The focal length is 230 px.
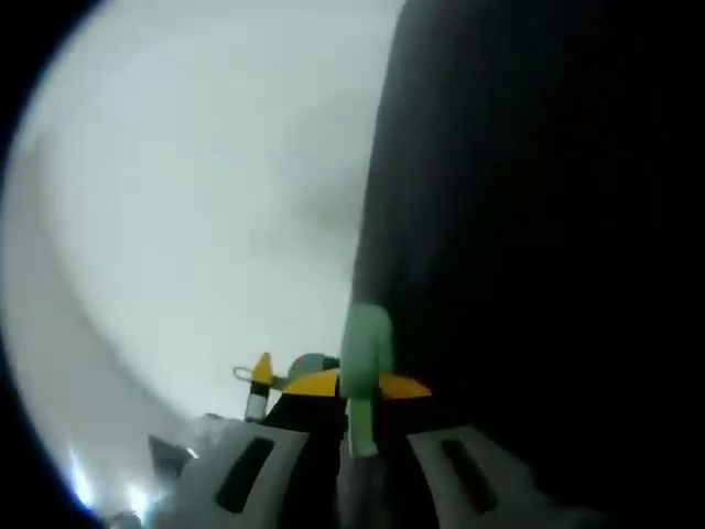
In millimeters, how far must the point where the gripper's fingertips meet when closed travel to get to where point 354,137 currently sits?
391

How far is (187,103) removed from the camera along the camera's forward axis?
0.298 metres

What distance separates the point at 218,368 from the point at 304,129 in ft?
3.179

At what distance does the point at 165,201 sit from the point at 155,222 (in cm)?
8.0

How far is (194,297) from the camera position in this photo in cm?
58.4

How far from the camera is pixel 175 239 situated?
475 mm

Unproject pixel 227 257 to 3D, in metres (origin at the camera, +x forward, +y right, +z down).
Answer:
(0.515, -0.313, -0.020)

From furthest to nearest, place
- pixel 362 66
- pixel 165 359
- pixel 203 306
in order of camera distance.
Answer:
pixel 165 359 > pixel 203 306 > pixel 362 66

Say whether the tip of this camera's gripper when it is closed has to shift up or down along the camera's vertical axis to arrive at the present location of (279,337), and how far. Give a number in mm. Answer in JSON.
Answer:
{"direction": "down", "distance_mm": 174}

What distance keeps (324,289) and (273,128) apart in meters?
0.393

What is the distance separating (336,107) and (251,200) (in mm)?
253

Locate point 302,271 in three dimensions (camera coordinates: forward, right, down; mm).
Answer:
(549, -124, 15)

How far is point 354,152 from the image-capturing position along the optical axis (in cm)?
40.3

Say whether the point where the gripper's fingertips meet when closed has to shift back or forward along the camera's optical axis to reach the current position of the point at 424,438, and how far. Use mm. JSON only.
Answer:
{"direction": "back", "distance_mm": 71}

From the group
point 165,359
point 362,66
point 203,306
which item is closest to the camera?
point 362,66

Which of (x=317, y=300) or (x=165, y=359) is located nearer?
(x=317, y=300)

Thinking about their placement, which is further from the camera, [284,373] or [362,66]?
[284,373]

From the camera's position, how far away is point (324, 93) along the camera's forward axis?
0.334m

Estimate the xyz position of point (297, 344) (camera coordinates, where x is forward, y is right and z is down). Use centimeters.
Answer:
(70.8, -18.1, 25.5)

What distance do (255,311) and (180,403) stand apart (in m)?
1.528

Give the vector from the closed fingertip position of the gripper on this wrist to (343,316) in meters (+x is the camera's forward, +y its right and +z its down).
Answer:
(0.513, -0.042, 0.088)

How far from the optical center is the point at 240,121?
13.67 inches

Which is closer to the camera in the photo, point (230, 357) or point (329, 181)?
point (329, 181)

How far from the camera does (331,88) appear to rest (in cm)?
32.9

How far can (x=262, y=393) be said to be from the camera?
256 mm

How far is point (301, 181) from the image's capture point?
0.430 meters

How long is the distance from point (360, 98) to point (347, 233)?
0.280 m
